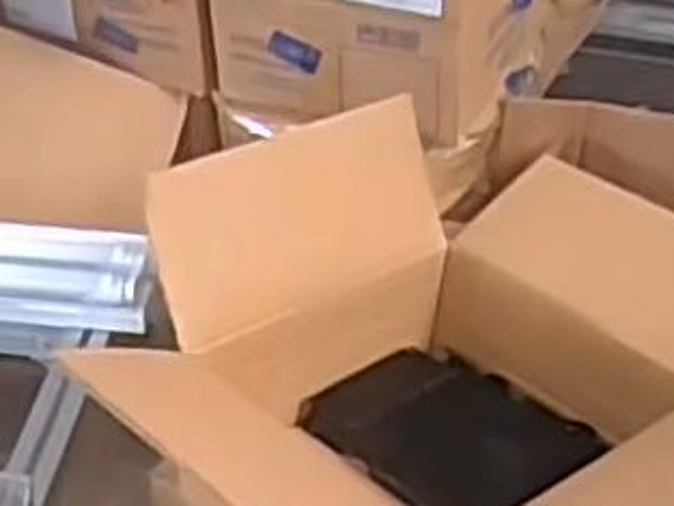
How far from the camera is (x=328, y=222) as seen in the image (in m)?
1.13

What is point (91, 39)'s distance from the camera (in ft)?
4.86

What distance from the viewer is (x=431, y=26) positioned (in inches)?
51.41

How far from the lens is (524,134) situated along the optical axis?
150.1cm

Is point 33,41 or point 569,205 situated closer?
point 569,205

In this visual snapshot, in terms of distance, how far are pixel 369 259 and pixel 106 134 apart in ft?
1.50

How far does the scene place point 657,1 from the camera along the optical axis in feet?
8.30

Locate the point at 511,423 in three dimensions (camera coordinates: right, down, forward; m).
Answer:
(0.151, 0.147, 1.155)

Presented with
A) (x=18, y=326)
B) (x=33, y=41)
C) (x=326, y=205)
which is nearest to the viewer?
(x=326, y=205)

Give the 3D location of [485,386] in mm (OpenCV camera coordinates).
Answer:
(130, 117, 1174)

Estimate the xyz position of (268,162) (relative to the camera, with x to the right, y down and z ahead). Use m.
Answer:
(-0.055, -0.072, 1.073)

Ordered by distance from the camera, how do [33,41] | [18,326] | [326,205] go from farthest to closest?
[33,41] > [18,326] > [326,205]

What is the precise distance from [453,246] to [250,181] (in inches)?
9.50

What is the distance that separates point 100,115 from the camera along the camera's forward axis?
1496 mm

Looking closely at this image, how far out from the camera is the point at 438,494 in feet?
3.65

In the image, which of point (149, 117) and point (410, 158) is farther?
point (149, 117)

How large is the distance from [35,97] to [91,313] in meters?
0.33

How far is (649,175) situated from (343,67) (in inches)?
14.42

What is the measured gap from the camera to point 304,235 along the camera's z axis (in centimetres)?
111.4

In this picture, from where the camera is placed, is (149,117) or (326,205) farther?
(149,117)

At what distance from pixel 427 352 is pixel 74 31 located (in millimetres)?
567

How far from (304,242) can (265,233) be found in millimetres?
44

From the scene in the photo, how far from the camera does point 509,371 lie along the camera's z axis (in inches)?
46.99
